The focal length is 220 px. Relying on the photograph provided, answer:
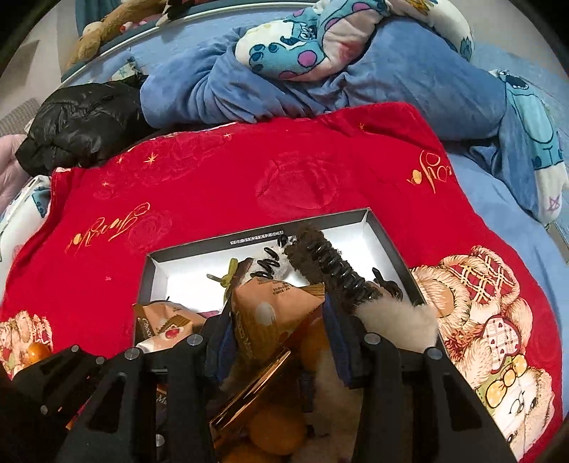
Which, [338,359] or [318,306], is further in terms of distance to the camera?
[318,306]

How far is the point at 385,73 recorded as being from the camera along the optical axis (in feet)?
0.902

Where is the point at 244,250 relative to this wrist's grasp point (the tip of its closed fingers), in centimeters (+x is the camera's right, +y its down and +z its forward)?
(-3.5, -2.9, 5.9)

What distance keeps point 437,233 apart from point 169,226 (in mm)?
312

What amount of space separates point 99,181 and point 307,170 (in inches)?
18.07

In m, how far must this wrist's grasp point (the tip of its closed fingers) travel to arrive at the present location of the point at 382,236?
0.102

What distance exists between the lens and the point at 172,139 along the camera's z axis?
374 millimetres

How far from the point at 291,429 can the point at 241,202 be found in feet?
0.778

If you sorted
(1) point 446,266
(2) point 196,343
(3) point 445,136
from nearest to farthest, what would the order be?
1. (2) point 196,343
2. (1) point 446,266
3. (3) point 445,136

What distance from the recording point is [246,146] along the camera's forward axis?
0.333 meters

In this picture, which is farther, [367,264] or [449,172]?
[449,172]

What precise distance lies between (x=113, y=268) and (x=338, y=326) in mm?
267

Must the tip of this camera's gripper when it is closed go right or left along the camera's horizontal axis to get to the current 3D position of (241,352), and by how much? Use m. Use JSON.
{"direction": "left", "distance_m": 0.023}

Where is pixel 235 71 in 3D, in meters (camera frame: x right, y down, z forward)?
(-0.104, -0.365, 0.359)

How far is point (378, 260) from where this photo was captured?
17.4 centimetres

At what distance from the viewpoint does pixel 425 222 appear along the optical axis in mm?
200

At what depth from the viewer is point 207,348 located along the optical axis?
72mm

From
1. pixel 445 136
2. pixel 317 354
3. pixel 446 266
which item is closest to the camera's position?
pixel 317 354

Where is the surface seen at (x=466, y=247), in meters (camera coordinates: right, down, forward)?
(0.191, 0.006, 0.169)

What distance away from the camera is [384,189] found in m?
0.238

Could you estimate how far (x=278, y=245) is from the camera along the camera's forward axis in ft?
0.607

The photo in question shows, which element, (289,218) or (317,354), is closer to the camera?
(317,354)

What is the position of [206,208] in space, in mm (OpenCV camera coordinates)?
(-96, -42, 261)

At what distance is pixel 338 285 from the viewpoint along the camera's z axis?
5.37 inches

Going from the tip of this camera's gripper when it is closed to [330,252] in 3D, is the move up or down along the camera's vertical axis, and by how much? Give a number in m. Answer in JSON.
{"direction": "up", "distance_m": 0.029}

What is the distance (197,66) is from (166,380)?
59.3 cm

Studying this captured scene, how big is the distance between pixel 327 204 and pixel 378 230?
3.16 inches
